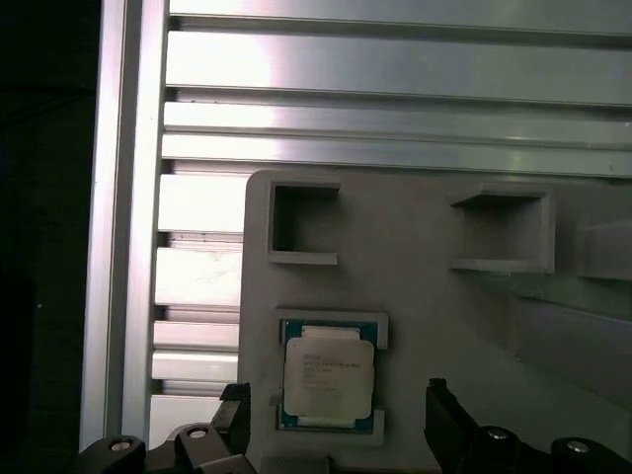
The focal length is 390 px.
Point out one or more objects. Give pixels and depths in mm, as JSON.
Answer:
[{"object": "cpu", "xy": [329, 379], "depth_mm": 189}]

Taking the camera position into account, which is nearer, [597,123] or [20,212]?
[597,123]

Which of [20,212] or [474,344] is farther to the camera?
[20,212]

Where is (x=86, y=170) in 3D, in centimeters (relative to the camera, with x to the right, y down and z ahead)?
(-62.4, -19.4, 106.4)

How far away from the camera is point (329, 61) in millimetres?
215

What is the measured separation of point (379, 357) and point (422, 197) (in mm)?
87

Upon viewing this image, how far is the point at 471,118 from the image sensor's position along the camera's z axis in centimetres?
21.6

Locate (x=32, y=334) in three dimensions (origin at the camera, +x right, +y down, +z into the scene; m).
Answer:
(-0.763, 0.252, 1.048)

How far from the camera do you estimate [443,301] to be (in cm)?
20.5

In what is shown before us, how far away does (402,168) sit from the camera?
21.4 centimetres

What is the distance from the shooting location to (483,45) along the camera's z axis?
0.216m

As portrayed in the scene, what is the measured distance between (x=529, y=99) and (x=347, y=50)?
105 millimetres

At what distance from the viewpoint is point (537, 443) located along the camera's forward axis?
0.204m

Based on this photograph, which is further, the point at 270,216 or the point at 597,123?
the point at 597,123

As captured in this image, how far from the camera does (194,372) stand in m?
0.211

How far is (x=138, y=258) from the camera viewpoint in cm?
21.2

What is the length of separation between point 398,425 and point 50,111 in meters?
1.234

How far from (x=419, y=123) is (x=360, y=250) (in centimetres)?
7.8
